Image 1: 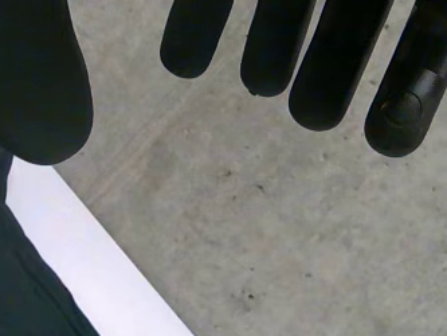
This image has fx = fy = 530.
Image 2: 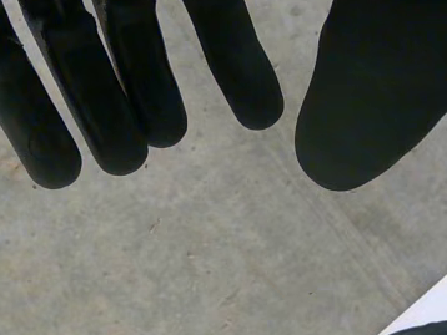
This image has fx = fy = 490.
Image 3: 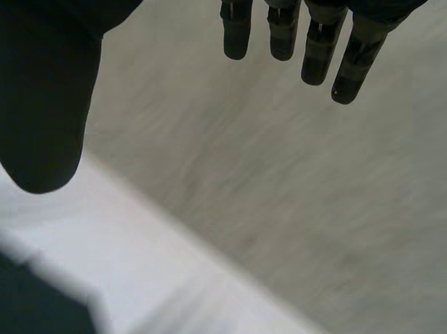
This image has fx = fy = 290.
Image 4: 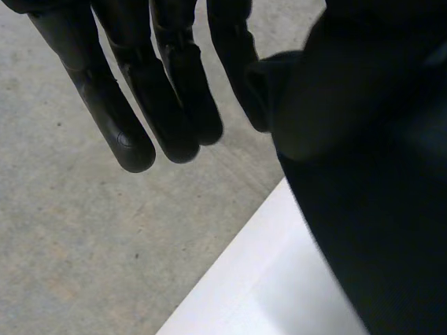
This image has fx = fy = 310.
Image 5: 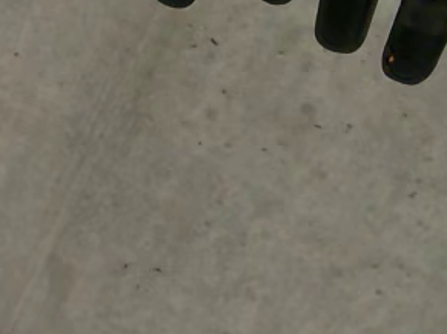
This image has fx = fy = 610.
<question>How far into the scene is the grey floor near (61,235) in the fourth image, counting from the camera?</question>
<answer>510 millimeters</answer>
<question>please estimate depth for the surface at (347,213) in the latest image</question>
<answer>662 millimeters</answer>
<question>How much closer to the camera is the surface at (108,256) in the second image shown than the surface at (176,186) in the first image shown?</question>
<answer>80 millimeters</answer>
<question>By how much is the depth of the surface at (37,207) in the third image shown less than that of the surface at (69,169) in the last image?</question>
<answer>221 millimeters</answer>
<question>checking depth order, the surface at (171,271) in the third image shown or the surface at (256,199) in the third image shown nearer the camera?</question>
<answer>The surface at (171,271) in the third image shown</answer>
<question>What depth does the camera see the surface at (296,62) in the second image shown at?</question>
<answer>576 millimeters</answer>
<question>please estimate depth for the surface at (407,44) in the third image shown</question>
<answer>520 millimeters</answer>
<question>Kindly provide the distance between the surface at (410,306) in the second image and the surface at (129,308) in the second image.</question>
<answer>326 millimeters</answer>
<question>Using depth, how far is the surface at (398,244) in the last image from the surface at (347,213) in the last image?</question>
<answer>61 millimeters</answer>
